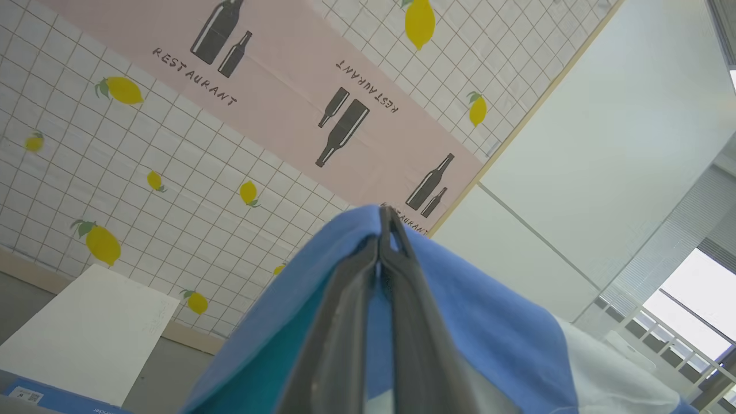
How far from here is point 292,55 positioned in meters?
0.596

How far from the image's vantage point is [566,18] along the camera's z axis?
701 millimetres

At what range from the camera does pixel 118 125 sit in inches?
22.65

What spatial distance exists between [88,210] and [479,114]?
0.973 m

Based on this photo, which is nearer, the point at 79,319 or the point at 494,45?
the point at 79,319

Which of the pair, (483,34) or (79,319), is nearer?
(79,319)

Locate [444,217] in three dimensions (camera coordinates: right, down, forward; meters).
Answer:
(0.217, 0.059, 0.800)

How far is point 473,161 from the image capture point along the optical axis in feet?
2.521

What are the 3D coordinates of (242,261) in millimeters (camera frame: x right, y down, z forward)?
(-324, 167, 722)

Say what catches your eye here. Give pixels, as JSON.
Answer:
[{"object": "garment", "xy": [489, 321]}]

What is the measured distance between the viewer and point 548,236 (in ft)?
3.329

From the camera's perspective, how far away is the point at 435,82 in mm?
679

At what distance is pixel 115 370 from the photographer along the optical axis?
500mm

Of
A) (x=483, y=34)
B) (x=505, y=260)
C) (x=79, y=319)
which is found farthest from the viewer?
(x=505, y=260)

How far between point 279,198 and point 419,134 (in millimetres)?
383

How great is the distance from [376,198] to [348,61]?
1.089ft

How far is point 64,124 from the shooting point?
1.820 ft

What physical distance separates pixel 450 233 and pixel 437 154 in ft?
1.030
